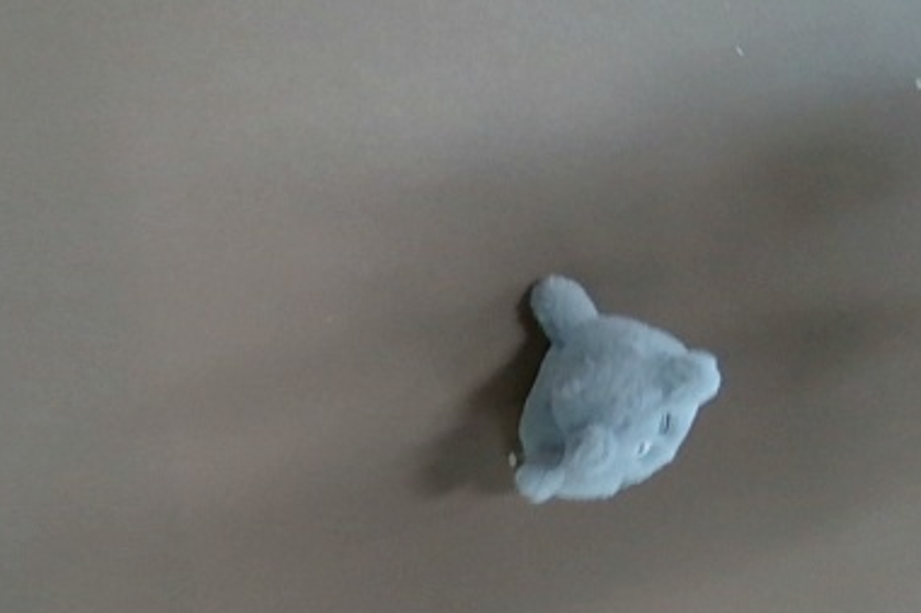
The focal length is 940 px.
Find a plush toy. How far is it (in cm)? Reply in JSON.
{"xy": [614, 413], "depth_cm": 42.2}
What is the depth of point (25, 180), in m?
0.394
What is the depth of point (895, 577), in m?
0.616
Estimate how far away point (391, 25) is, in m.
0.437
